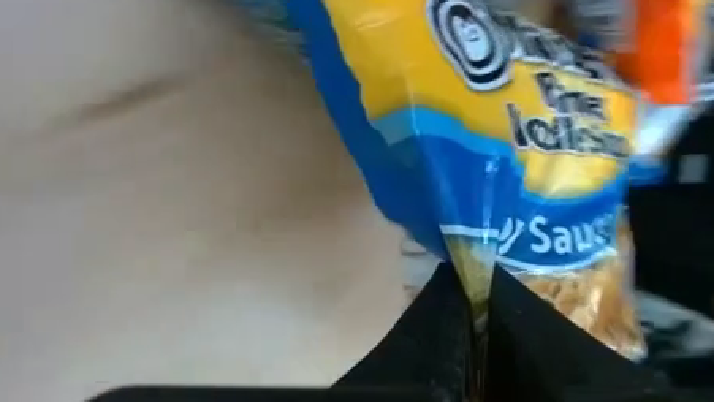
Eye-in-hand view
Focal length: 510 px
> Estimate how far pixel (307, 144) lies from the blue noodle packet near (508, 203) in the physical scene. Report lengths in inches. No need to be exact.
Just about 3 in.
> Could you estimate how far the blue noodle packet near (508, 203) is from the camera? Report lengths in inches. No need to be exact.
Depth: 4 in.
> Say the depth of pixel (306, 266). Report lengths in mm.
It's 163 mm away.
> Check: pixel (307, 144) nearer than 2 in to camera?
No
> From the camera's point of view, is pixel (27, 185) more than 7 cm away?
Yes
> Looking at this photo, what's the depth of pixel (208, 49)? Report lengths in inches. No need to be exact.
About 5 in.
